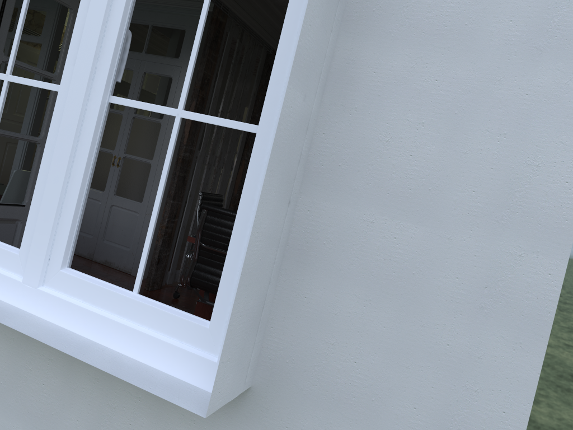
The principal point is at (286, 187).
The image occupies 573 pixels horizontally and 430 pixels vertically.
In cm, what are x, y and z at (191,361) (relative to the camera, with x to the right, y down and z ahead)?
(-26, 48, 136)

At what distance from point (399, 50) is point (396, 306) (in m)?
0.69

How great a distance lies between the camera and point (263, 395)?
142cm

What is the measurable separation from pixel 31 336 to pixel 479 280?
1.23 m

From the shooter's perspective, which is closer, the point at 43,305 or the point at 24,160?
the point at 43,305

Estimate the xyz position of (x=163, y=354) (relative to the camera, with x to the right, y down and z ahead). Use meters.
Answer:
(-0.34, 0.47, 1.39)

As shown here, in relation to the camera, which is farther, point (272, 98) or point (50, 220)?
point (50, 220)

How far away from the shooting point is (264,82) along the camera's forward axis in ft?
19.1

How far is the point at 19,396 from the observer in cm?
173

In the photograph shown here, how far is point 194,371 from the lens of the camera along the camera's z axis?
135 centimetres

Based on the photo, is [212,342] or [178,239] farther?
[178,239]

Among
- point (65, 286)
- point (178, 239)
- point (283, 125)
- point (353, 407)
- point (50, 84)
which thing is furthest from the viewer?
point (178, 239)

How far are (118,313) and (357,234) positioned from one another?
743mm

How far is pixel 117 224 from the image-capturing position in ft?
17.0

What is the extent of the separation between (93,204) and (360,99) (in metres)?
4.55

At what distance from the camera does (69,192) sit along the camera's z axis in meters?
1.57

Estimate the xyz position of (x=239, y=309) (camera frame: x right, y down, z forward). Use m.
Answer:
(-0.12, 0.30, 1.22)

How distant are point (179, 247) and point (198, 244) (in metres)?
1.73

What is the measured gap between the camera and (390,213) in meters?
1.33

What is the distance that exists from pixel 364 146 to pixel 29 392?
142 centimetres

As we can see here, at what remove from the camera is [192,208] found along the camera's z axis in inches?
306

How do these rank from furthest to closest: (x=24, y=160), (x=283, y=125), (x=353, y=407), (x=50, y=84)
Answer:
(x=24, y=160), (x=50, y=84), (x=353, y=407), (x=283, y=125)

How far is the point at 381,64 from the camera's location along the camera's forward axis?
4.50ft
